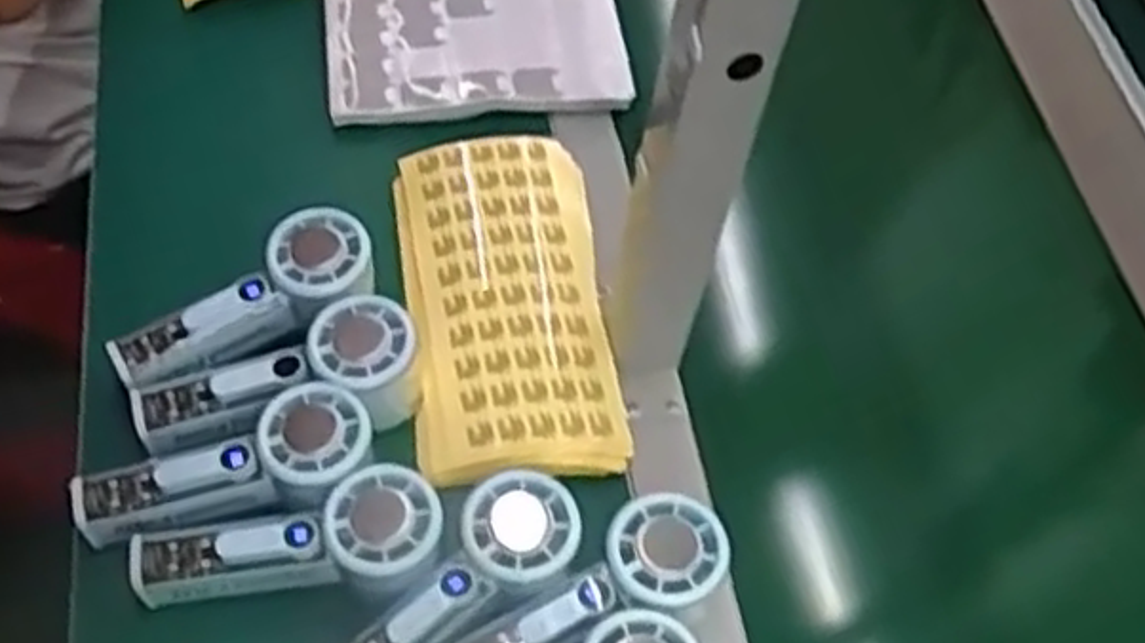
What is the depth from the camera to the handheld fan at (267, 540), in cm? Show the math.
Opposite edges: (129, 548), (442, 522)
Real size across the view ≈ 15.6 cm
Size in the image = √((442 − 129)² + (548 − 522)²) = 314 px
Focal length ≈ 1250 px
Distance from the camera = focal length × real size ÷ size in the image = 1250 × 15.6 ÷ 314 = 62.1 cm
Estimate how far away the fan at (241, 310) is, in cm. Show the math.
Opposite edges: (113, 367), (367, 229)
Real size across the view ≈ 16.0 cm
Size in the image = √((367 − 113)² + (367 − 229)²) = 289 px
Distance from the camera = focal length × real size ÷ size in the image = 1250 × 16.0 ÷ 289 = 69.2 cm
